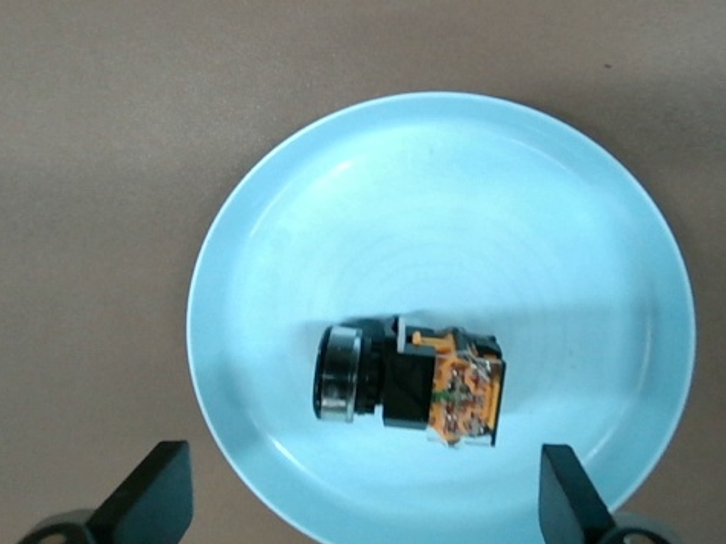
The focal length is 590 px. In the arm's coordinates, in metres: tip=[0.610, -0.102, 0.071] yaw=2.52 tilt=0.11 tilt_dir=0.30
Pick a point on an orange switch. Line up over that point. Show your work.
Orange switch: pixel (410, 387)
Going straight down, the gripper lands at: (381, 404)
Gap right in the image ≈ 0.010 m
Gap up in the image ≈ 0.006 m
Image right, in the arm's axes = (cos(yaw), sin(yaw)) = (cos(2.52), sin(2.52)) = (-0.813, 0.582)
Image up, in the arm's axes = (-sin(yaw), cos(yaw)) = (-0.582, -0.813)
Move = gap right × image right + gap up × image up = 0.010 × (-0.813, 0.582) + 0.006 × (-0.582, -0.813) = (-0.012, 0.001) m
Goal = tip + move = (0.610, -0.102) + (-0.012, 0.001) = (0.598, -0.101) m
Length of the move = √((-0.012)² + 0.001²) = 0.012 m
Lined up before the move (within 0.02 m)? 0.012 < 0.02, so yes
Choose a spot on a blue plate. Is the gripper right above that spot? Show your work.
Blue plate: pixel (367, 202)
Going straight down, the gripper lands at: (381, 404)
Gap right in the image ≈ -0.006 m
Gap up in the image ≈ 0.070 m
Image right, in the arm's axes = (cos(yaw), sin(yaw)) = (cos(2.52), sin(2.52)) = (-0.813, 0.582)
Image up, in the arm's axes = (-sin(yaw), cos(yaw)) = (-0.582, -0.813)
Move = gap right × image right + gap up × image up = -0.006 × (-0.813, 0.582) + 0.070 × (-0.582, -0.813) = (-0.036, -0.060) m
Goal = tip + move = (0.610, -0.102) + (-0.036, -0.060) = (0.574, -0.162) m
Length of the move = √((-0.036)² + (-0.060)²) = 0.070 m
Lined up (within 0.02 m)? 0.070 ≥ 0.02, so no
